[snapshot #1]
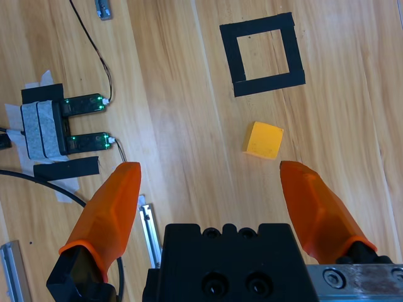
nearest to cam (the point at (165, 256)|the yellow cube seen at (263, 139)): the point at (165, 256)
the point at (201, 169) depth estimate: 344 millimeters
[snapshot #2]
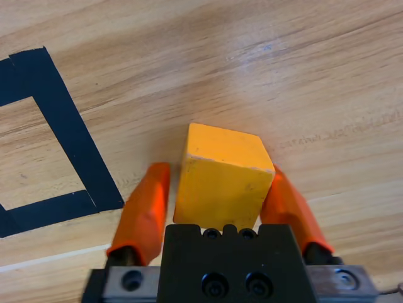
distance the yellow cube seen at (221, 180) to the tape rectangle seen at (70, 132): 93 millimeters
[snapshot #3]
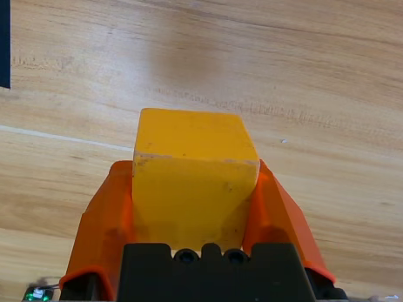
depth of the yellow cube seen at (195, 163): 112 millimeters
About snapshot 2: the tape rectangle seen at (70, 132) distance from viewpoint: 141 millimeters
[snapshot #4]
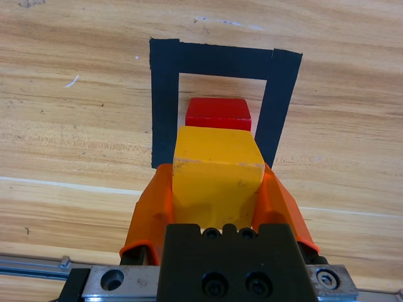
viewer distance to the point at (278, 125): 190 millimeters
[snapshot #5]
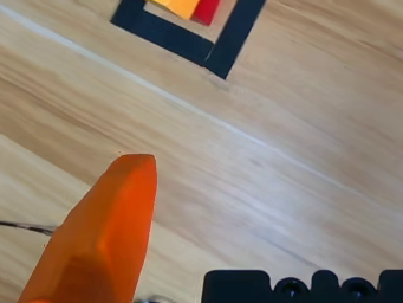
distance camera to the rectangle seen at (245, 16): 337 millimeters
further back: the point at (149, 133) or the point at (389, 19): the point at (149, 133)
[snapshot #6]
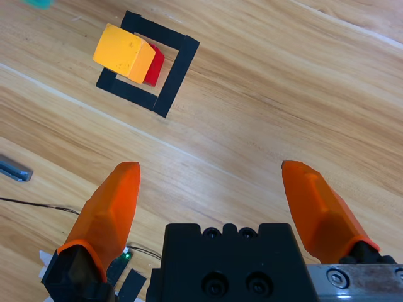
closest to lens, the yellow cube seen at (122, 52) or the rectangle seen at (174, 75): the yellow cube
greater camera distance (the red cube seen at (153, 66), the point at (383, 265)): the red cube seen at (153, 66)
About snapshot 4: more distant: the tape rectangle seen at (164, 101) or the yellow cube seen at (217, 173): the tape rectangle
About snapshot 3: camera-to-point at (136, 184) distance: 114 millimeters
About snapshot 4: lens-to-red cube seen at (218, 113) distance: 152 millimeters
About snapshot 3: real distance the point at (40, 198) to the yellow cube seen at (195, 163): 187 millimeters
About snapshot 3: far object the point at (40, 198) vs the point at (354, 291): the point at (354, 291)
